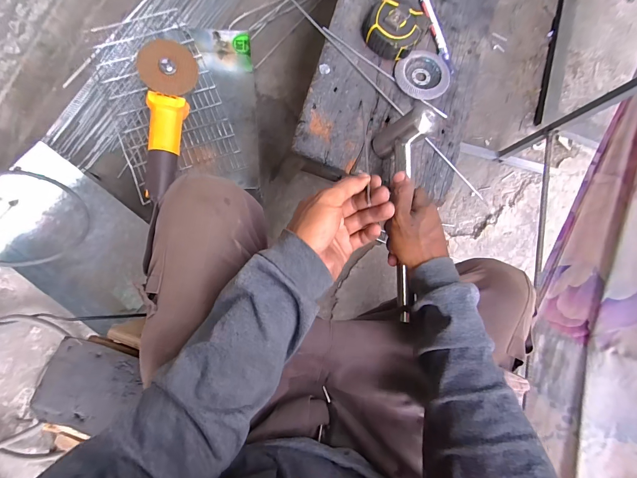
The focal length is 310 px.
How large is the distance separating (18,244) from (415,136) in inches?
32.51

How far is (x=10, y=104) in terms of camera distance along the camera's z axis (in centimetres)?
69.1

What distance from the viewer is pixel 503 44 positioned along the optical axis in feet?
3.128

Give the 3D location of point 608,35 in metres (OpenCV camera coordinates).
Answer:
(0.938, -0.660, 0.992)

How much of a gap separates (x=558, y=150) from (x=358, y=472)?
106.6 cm

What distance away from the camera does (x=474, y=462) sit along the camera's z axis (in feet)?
0.836

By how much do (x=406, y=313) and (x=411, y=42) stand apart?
37.3 centimetres

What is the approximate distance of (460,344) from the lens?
0.288 meters

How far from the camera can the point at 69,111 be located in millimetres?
775

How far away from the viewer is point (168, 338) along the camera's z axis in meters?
0.323

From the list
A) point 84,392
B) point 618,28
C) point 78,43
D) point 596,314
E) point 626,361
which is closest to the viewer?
point 84,392

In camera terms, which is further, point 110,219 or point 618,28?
point 618,28

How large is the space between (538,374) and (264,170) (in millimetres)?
806

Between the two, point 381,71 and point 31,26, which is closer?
point 381,71

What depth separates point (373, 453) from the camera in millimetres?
367

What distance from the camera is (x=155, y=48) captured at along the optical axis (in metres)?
0.530

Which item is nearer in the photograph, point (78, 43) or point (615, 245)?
point (615, 245)

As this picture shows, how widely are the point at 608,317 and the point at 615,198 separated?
29.1cm

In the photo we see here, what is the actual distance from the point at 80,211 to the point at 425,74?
730mm

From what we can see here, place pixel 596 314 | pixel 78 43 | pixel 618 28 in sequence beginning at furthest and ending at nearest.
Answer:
1. pixel 618 28
2. pixel 78 43
3. pixel 596 314

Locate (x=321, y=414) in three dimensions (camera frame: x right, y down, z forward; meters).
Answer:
(0.004, 0.219, 0.382)

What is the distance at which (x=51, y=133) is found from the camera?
769 mm

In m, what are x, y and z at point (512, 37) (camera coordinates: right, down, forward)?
(0.610, -0.635, 0.963)
